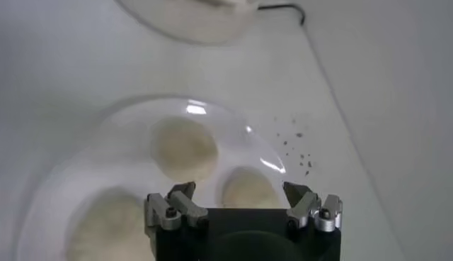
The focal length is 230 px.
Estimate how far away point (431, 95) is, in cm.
37.4
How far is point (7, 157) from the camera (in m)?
0.234
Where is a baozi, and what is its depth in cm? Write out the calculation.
Position in the image: (184, 147)
Endpoints: (152, 141), (217, 159)
Span in the image = √((217 - 152)² + (159 - 141)²) = 67 px
Real span ≈ 8.9 cm
Depth = focal length · real span / span in the image = 230 · 8.9 / 67 = 30.6 cm
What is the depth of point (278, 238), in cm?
13.3
